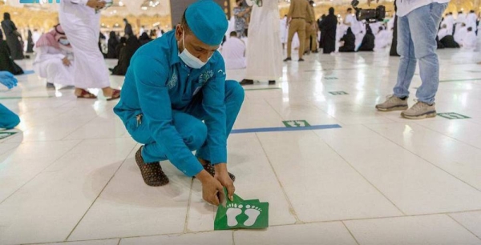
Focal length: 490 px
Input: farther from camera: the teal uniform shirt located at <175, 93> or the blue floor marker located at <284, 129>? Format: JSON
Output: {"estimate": "blue floor marker"}
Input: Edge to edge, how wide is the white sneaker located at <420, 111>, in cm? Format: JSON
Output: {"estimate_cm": 12.9}
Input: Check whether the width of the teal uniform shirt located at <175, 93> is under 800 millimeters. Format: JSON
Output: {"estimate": true}
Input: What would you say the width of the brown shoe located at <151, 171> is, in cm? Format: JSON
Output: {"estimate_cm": 11.2}
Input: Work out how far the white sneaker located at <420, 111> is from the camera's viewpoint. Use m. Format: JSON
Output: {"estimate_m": 3.684}
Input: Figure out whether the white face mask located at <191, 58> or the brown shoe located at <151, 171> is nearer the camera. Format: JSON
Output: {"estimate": "white face mask"}
